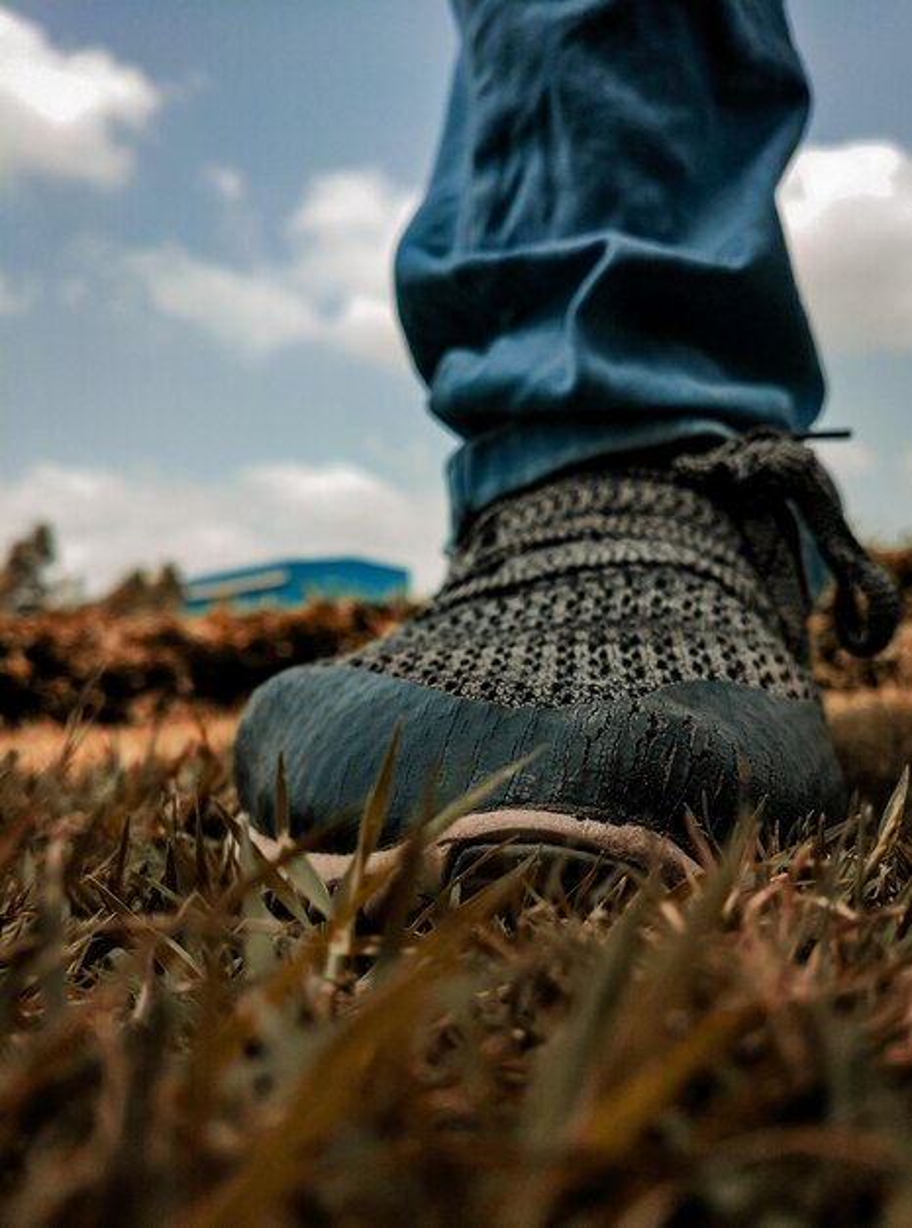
[INFO] the shoelace observed depth (millimeters): 388
[INFO] the shoe sole observed depth (millimeters): 277
[INFO] the shoe observed depth (millimeters): 318
[INFO] the surface at (569, 248) observed depth (millimeters): 404
[INFO] the patterned shoe upper observed depth (millimeters): 349
